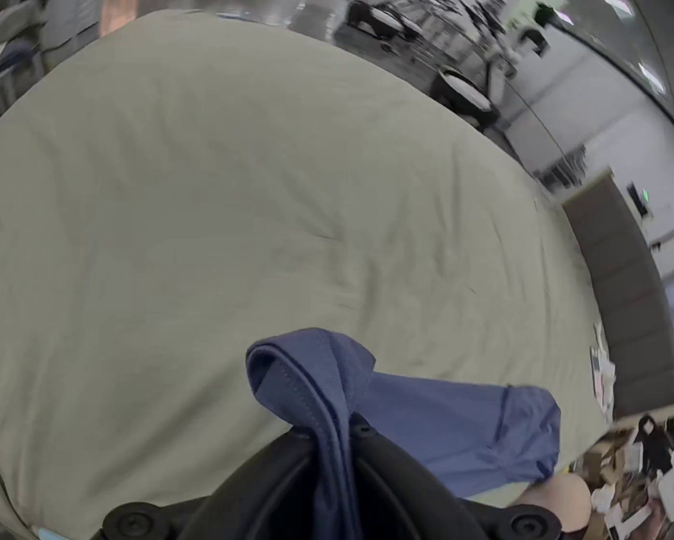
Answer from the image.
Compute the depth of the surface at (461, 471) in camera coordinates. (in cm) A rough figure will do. 24 centimeters.
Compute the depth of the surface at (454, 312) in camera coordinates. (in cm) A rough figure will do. 39 centimeters.
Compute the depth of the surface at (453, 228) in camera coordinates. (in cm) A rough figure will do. 49 centimeters.
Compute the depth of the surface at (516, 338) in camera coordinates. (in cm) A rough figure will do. 44 centimeters.
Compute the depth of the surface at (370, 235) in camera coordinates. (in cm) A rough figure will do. 39 centimeters.
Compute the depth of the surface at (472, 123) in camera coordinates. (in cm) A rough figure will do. 225 centimeters.
